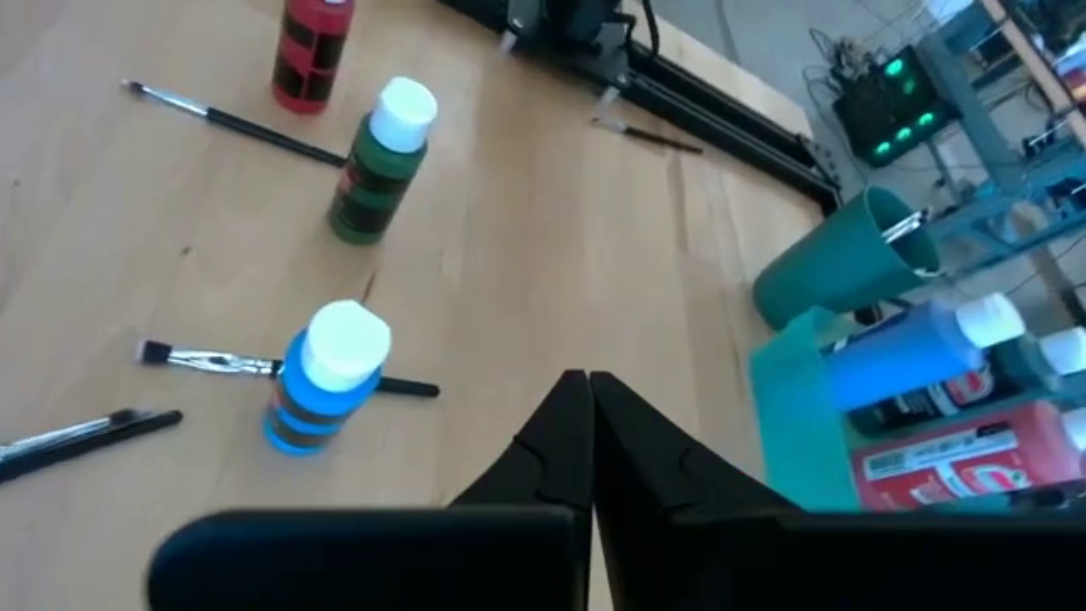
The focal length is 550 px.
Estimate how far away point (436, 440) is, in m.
0.28
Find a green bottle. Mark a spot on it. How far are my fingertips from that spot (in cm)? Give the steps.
Where the fingertips would meet: pixel (593, 395), depth ≈ 10.9 cm
Green bottle: pixel (386, 155), depth ≈ 25.7 cm
Forward = object depth − fingertip depth = 25.7 − 10.9 = 14.8 cm
Right of the fingertips ≈ -8.3 cm
Down from the fingertips ≈ -8.7 cm
Total distance = √(forward² + right² + down²) = √(14.8² + (-8.3)² + (-8.7)²) = 19.1 cm
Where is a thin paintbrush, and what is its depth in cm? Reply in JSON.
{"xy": [216, 117], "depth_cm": 30.2}
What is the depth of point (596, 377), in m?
0.10
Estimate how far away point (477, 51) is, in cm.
45.3
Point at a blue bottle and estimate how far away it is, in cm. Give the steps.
Location: (925, 345)
Edges: (911, 309), (936, 383)
Size in pixels = √((936 − 911)² + (383 − 309)²) = 78 px
Real size ≈ 4.8 cm
Depth = focal length × real size / size in pixels = 550 × 4.8 / 78 = 33.8 cm
